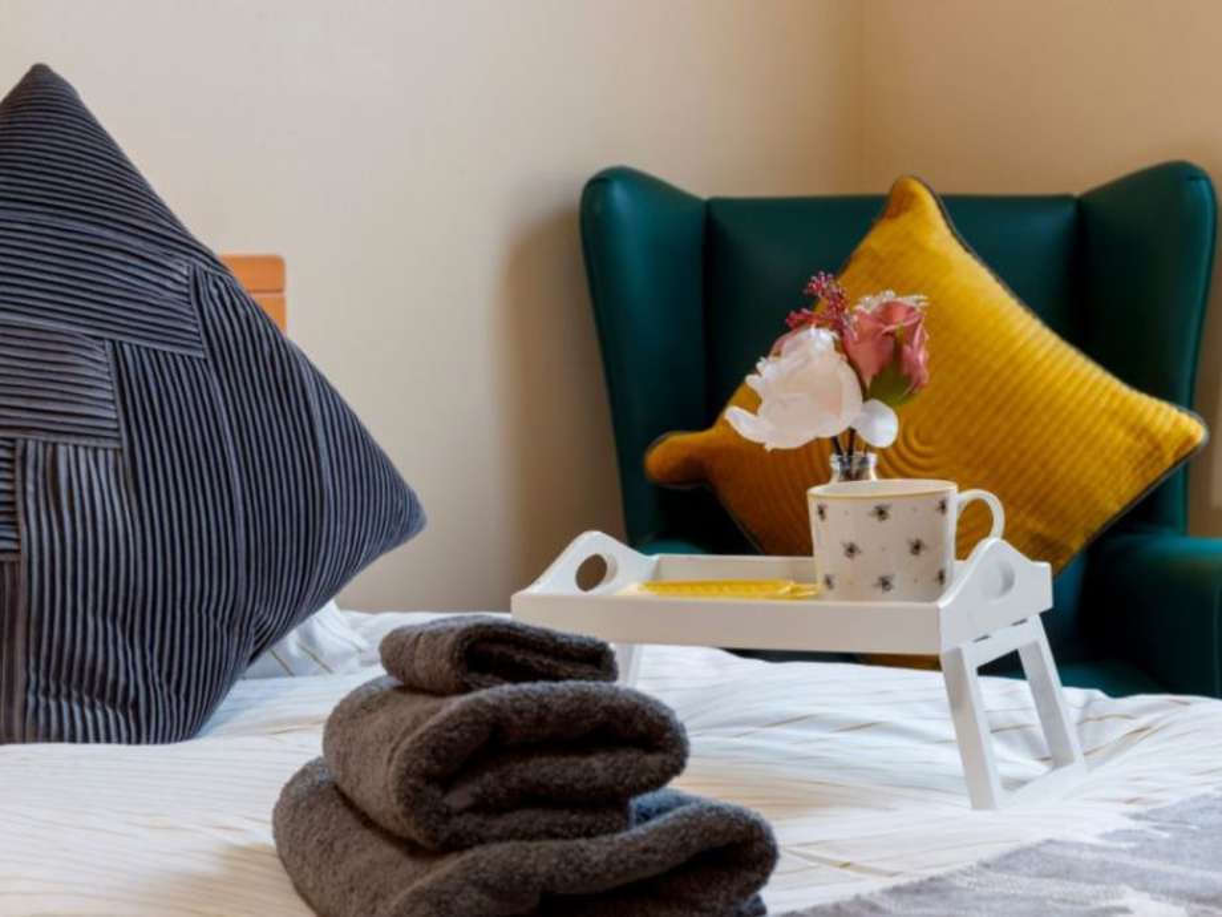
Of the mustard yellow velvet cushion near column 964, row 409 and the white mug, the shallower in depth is the white mug.
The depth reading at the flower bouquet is 6.2ft.
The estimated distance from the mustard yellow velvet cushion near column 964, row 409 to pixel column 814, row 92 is 2.6ft.
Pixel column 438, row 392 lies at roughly 9.4ft from the camera.
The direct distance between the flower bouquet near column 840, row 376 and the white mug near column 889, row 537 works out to 0.4ft.
